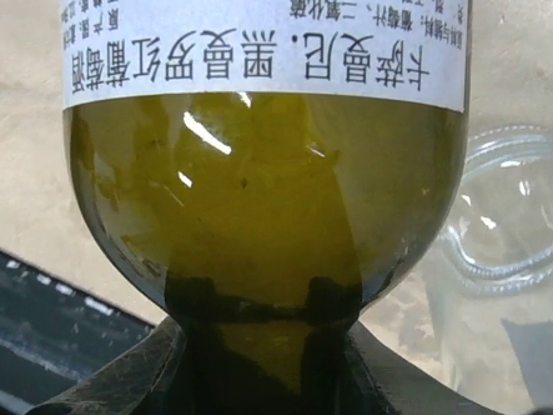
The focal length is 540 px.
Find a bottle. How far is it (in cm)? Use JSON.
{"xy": [266, 55], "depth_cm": 7.1}
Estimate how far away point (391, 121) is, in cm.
7.8
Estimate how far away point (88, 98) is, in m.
0.082
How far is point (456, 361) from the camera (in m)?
0.332
